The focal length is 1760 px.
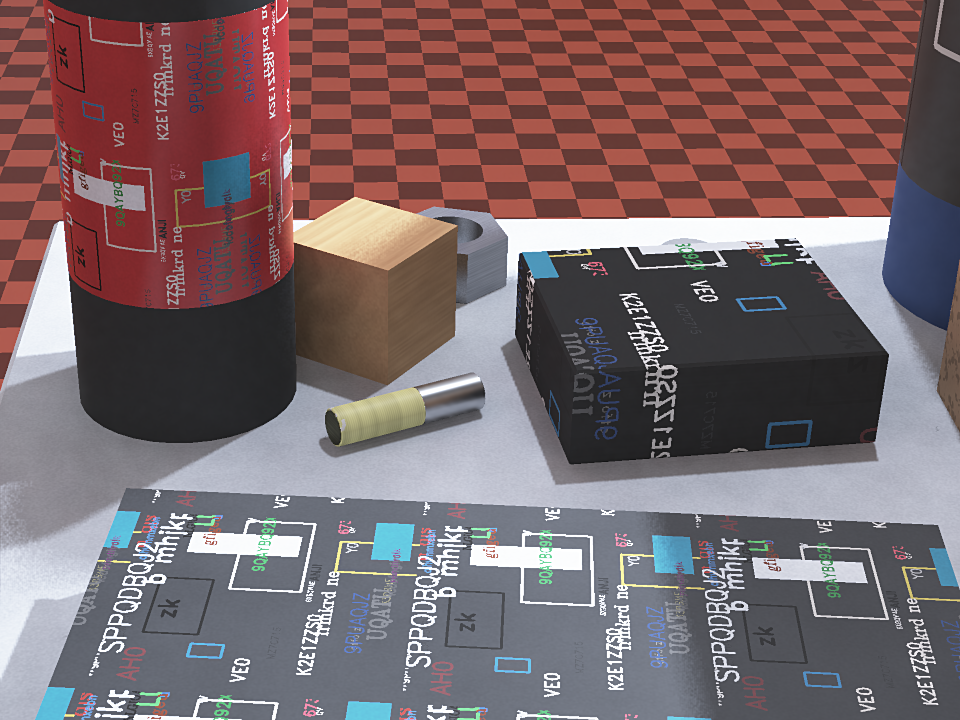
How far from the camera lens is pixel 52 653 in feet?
1.275

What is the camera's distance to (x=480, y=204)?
210.5cm

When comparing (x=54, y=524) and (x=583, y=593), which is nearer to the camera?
(x=583, y=593)

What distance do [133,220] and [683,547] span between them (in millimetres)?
158

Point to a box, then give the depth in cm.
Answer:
[695, 350], 46.1 cm

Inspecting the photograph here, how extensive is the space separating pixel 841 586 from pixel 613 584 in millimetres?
49

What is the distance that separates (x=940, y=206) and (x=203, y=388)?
22.6 centimetres

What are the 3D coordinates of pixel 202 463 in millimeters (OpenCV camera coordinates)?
(-72, 27, 459)

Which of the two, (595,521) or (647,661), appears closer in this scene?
(647,661)

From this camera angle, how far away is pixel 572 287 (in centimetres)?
49.2

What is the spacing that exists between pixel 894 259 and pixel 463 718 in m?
0.273

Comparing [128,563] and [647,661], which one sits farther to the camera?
[128,563]

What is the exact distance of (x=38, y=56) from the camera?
8.265 ft

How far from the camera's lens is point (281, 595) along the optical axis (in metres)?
0.371

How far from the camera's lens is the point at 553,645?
359 mm

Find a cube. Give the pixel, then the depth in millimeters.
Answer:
(374,288), 485 millimeters

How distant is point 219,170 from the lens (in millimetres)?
434

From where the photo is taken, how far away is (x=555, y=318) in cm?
47.5

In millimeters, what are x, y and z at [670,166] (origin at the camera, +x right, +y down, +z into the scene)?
(241, -244, 2226)
